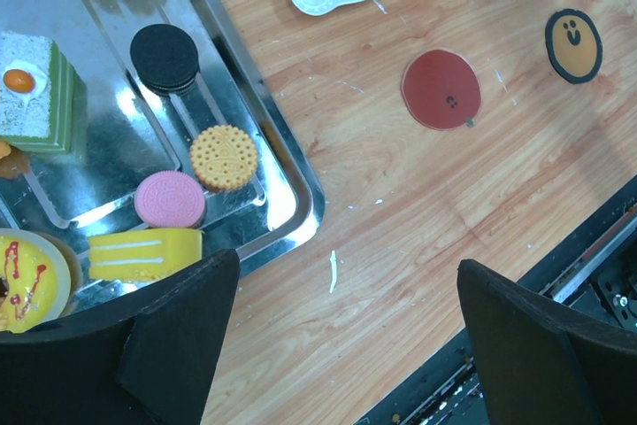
The approach depth from the fingertips to the pink macaron is about 99 millimeters.
Measured sideways from the fingers, the position of the pink macaron is 128 millimeters to the left.
